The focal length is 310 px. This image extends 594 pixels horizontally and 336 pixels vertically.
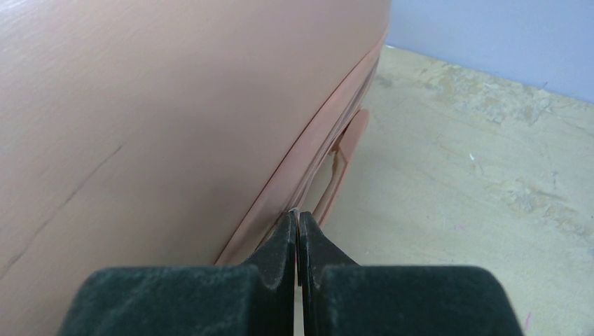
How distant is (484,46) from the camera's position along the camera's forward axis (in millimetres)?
371

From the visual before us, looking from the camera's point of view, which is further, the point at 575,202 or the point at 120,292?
the point at 575,202

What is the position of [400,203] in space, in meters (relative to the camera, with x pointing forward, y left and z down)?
(0.296, -0.095, 0.030)

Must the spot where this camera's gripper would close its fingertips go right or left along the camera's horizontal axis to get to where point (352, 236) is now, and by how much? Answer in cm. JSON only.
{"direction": "right", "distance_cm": 4.7}

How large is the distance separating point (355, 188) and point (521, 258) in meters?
0.164

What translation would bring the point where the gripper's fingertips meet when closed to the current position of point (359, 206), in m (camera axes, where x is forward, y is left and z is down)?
(0.144, -0.056, 0.007)

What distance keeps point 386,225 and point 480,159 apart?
0.138 metres

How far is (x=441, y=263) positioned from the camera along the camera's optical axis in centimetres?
27.0

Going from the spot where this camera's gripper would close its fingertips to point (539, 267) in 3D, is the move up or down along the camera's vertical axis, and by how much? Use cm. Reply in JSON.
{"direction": "down", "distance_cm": 6.1}

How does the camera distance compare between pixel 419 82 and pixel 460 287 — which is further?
pixel 419 82

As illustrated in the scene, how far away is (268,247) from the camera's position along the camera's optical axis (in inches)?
3.88

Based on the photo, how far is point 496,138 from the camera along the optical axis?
342 mm

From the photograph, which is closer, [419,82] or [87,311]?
[87,311]

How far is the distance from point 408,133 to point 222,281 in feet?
1.098

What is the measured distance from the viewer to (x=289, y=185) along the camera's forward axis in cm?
16.1

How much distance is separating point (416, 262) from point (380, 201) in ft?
0.208

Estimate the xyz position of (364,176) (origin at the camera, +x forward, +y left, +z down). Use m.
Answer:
(0.309, -0.063, 0.004)

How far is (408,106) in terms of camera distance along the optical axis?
35.8cm

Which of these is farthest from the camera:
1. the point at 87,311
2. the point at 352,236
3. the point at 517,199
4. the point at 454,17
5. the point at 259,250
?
the point at 454,17

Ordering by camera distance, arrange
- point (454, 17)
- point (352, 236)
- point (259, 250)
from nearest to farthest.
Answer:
point (259, 250) < point (352, 236) < point (454, 17)

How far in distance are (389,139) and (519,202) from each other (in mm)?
144

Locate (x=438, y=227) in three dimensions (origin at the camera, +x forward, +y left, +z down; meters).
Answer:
(0.287, -0.129, 0.053)

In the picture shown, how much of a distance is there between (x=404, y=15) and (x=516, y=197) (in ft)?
0.817

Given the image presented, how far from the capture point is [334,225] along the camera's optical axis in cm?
28.1

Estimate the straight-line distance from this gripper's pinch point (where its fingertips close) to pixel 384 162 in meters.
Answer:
0.194

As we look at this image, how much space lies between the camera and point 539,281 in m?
0.268

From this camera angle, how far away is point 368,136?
333 mm
